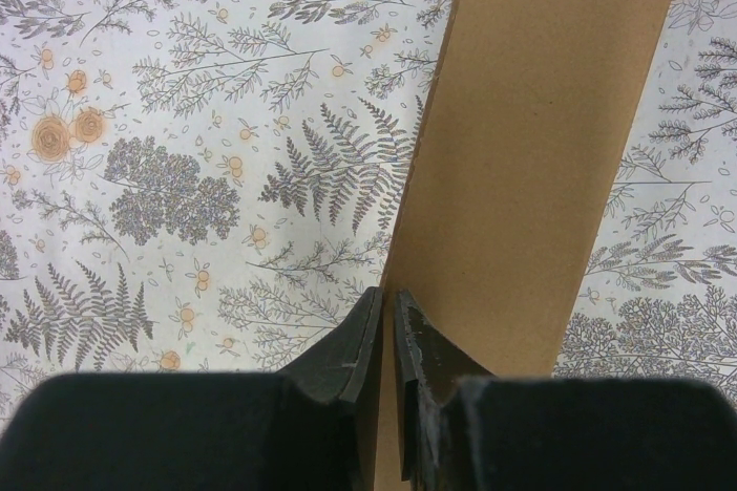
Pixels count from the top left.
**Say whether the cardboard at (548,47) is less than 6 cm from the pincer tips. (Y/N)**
N

